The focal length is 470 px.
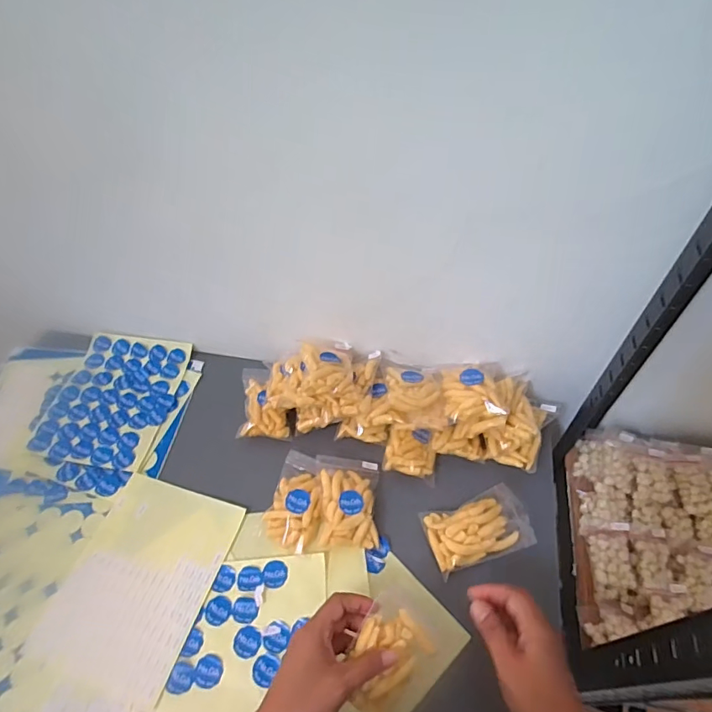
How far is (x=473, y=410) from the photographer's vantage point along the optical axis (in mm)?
535

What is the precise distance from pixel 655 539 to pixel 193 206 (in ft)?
4.113

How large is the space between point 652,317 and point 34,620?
70.2 cm

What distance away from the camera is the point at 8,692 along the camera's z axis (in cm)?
47.0

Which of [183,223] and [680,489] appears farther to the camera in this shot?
[183,223]

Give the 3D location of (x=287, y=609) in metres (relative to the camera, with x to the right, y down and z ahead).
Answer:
(-0.073, 0.272, 0.502)

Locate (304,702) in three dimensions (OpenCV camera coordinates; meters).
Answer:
(-0.041, 0.274, 0.371)

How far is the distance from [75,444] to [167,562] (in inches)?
8.52

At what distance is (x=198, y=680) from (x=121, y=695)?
0.077 meters

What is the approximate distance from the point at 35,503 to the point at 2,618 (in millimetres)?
128

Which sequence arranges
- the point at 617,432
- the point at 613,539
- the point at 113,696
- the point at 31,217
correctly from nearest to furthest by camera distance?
the point at 113,696, the point at 613,539, the point at 617,432, the point at 31,217

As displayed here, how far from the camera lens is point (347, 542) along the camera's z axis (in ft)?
1.728

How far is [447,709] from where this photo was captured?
0.508 m

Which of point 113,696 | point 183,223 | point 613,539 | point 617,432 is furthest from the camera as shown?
point 183,223

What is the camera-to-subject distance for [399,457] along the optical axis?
1.876ft

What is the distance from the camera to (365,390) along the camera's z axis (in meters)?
0.593

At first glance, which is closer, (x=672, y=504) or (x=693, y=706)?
(x=693, y=706)

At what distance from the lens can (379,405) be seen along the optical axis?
23.07 inches

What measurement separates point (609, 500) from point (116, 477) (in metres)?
0.610

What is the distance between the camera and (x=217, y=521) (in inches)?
21.96

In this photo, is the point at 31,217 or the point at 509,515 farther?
the point at 31,217

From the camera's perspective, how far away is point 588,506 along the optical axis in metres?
0.571

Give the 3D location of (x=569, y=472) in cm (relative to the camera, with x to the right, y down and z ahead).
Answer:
(28.0, 15.2, 61.4)
